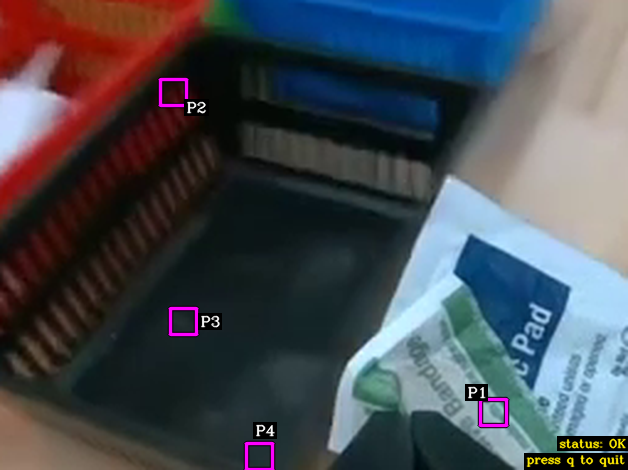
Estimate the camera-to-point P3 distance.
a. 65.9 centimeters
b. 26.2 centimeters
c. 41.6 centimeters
b
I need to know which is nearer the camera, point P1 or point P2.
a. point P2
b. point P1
b
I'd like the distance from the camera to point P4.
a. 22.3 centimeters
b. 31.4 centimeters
a
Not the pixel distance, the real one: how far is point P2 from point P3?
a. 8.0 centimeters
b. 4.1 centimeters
a
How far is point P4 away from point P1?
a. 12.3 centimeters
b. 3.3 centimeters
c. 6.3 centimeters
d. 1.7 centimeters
a
